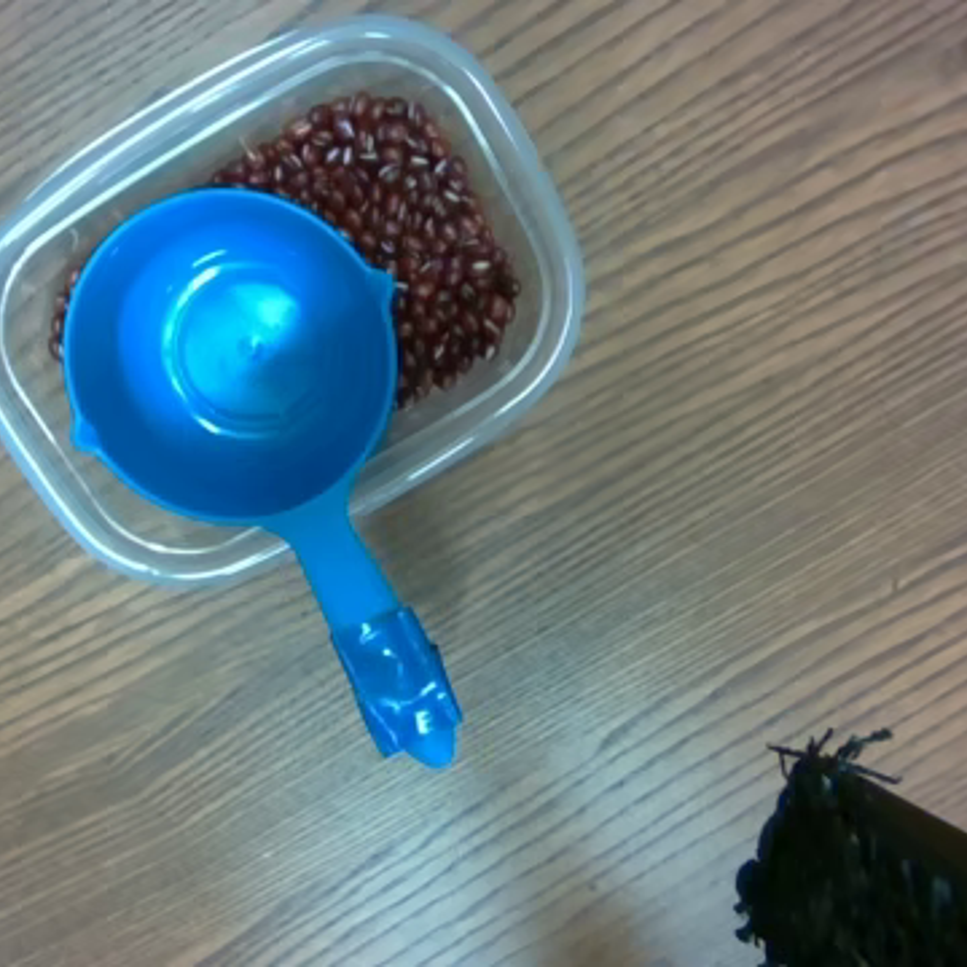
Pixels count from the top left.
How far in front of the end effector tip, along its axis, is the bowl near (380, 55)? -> ~173mm
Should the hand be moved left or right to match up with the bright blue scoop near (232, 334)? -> left
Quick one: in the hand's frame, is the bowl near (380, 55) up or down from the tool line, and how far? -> 78mm up
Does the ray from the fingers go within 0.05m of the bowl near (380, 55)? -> nope
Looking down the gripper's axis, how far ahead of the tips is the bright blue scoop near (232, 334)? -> ~190mm
